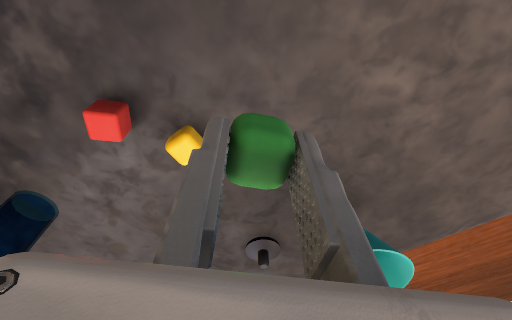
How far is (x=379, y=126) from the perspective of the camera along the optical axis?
30.6cm

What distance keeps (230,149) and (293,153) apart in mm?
29

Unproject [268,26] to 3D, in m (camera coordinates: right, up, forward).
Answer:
(0.012, 0.127, 0.242)

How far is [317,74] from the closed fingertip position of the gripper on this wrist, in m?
0.157

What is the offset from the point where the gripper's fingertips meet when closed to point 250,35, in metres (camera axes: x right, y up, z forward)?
(-0.007, 0.104, 0.100)

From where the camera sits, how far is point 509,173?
35.2cm

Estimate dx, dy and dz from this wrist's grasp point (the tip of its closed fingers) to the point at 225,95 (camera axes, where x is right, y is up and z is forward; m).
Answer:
(-0.035, 0.054, 0.134)

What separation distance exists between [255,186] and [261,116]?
0.035 m

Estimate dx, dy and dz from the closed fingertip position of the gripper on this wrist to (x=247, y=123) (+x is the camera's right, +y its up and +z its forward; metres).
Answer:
(-0.005, 0.000, -0.027)

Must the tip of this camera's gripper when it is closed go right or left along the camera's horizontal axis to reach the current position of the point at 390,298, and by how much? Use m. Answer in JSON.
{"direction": "right", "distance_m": 0.024}

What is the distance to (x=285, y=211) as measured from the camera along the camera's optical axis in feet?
1.267

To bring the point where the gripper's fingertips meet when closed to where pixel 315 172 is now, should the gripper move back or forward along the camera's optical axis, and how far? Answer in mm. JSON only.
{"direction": "back", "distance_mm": 43}

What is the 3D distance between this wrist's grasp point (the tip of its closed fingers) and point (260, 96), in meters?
0.146

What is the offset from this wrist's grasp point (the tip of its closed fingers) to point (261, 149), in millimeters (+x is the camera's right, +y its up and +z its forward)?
(1, -12, -33)

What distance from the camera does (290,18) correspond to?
0.238 metres

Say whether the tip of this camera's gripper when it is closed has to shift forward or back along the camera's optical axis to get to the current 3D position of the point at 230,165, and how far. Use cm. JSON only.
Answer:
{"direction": "back", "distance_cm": 2.6}

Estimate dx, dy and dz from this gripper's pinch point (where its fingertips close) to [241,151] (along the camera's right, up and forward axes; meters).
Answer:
(-0.008, -0.013, -0.032)

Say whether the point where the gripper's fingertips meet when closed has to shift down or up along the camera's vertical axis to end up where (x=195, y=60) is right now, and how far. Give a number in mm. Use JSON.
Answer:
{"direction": "up", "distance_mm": 84}

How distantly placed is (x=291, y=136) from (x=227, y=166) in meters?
0.034

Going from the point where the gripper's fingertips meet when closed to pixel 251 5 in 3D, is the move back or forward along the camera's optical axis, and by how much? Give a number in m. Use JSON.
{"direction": "forward", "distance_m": 0.086}
